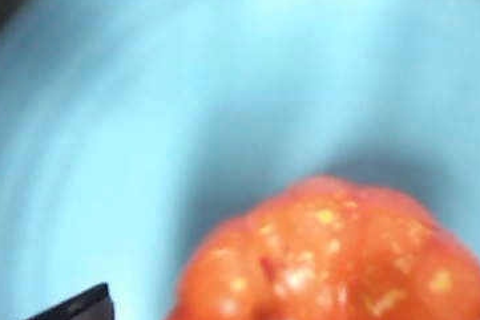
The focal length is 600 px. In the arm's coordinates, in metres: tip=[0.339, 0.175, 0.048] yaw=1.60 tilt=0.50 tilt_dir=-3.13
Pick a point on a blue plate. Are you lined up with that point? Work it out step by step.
Blue plate: pixel (275, 32)
Going straight down, the gripper lands at: (325, 299)
Error right in the picture ≈ -0.015 m
Error up in the picture ≈ 0.074 m
Picture right, in the arm's axes = (cos(yaw), sin(yaw)) = (cos(1.60), sin(1.60)) = (-0.029, 1.000)
Picture up, in the arm's axes = (-sin(yaw), cos(yaw)) = (-1.000, -0.029)
Move = error right * picture right + error up * picture up = -0.015 * (-0.029, 1.000) + 0.074 * (-1.000, -0.029) = (-0.074, -0.017) m
Target = tip + move = (0.339, 0.175) + (-0.074, -0.017) = (0.265, 0.158) m
Distance to move = sqrt((-0.074)^2 + (-0.017)^2) = 0.076 m
Lined up (within 0.02 m)? 0.076 >= 0.02, so no
